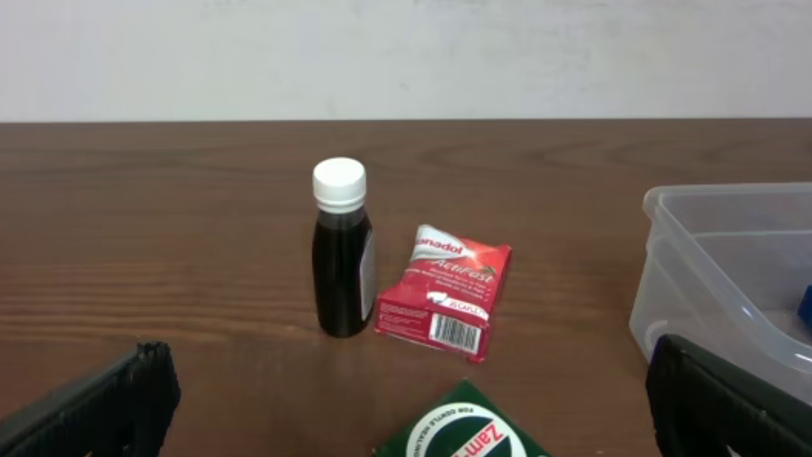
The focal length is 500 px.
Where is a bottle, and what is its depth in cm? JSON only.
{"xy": [343, 265], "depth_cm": 29.1}
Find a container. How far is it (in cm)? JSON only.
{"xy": [751, 240], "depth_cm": 31.7}
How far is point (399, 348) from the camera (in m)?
0.315
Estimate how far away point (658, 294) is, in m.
0.284
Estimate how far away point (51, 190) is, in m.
0.480
